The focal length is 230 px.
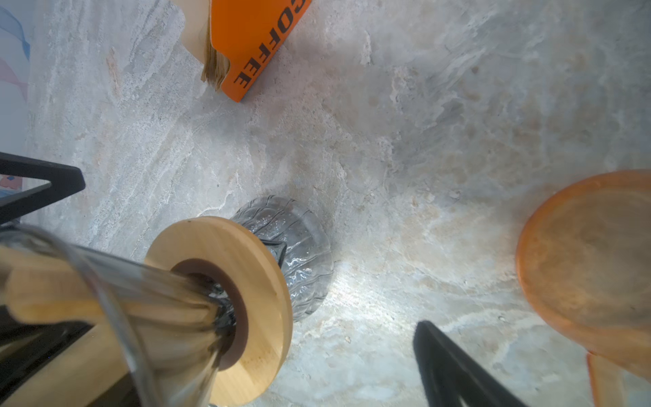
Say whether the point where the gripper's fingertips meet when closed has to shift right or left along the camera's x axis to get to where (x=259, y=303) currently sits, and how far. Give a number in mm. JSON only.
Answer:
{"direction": "left", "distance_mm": 23}

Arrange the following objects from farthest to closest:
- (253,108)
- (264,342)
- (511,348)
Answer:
1. (253,108)
2. (511,348)
3. (264,342)

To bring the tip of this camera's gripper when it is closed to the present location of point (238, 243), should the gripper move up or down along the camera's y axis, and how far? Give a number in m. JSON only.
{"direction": "up", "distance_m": 0.032}

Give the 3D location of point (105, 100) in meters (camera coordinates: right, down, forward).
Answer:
(-0.271, -0.129, 0.304)

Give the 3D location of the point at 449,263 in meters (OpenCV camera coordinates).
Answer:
(0.112, 0.044, 0.180)

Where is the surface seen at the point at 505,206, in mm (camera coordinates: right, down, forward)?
(143, 2, 165)

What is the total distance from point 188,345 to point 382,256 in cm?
15.9

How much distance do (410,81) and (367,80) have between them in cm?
3.4

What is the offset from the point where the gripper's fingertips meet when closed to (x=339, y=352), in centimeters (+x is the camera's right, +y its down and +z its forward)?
(3.1, 8.3, 12.3)

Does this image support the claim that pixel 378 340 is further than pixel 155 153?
No

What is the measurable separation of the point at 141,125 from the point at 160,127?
0.105ft

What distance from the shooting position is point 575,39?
146mm

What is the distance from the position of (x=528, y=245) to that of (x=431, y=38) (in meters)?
0.155

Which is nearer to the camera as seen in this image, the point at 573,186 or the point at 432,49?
the point at 573,186

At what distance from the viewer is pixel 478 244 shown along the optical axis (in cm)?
17.2

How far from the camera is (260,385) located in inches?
4.55

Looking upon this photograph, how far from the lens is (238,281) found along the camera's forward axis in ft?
0.379

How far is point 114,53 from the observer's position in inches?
11.44

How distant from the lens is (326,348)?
22.2 cm

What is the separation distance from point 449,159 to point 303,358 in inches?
8.65

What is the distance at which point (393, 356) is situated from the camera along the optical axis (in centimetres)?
20.0

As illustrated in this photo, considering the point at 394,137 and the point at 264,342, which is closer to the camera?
the point at 264,342

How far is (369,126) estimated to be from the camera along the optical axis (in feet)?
0.632

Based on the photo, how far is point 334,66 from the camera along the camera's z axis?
19.9cm

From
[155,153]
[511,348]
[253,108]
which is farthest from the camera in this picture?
[155,153]

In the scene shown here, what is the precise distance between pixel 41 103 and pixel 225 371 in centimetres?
49.8

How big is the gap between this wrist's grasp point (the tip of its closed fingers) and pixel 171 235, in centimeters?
9.0
